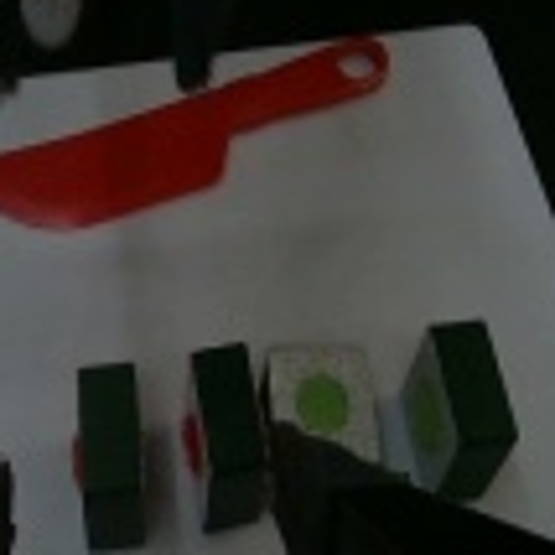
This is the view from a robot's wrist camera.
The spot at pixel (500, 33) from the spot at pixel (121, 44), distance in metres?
0.190 m.
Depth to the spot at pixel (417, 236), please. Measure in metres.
0.372 m.
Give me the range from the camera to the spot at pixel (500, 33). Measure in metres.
0.440 m.
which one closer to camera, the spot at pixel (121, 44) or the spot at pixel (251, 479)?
The spot at pixel (251, 479).
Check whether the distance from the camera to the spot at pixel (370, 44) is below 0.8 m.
Yes.
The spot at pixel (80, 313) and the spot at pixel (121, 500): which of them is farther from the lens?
The spot at pixel (80, 313).
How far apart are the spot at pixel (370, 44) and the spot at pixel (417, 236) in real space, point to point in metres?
0.085 m.
